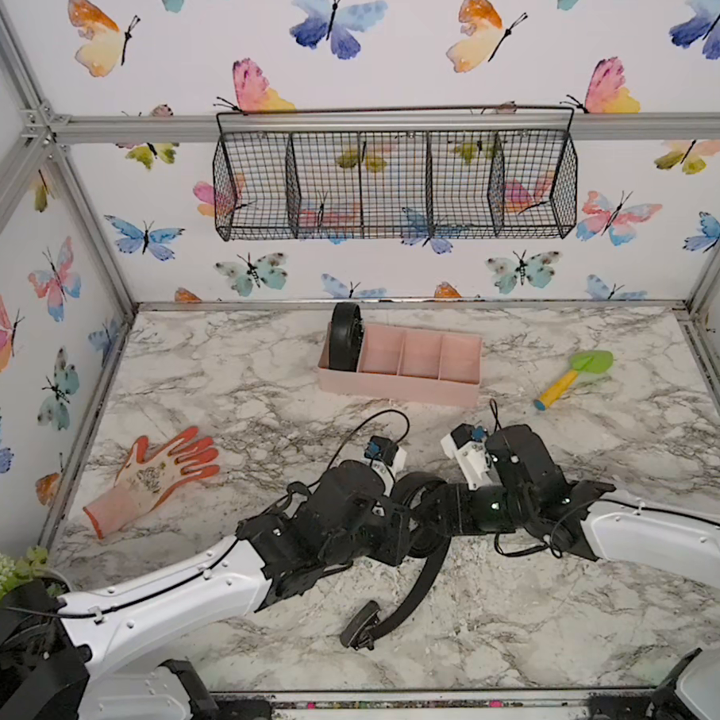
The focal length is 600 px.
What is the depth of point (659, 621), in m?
0.843
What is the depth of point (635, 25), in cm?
86.6
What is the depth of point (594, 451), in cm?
101.8
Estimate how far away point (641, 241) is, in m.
1.163
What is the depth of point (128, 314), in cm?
125.5
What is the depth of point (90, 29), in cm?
85.9
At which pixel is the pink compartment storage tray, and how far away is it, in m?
(407, 363), 1.144 m
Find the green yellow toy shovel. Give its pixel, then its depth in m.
(590, 363), 1.117 m
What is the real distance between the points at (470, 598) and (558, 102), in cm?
78.1
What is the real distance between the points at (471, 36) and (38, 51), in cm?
63.8
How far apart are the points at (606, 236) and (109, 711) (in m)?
1.078
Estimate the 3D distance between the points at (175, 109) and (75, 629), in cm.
80.1
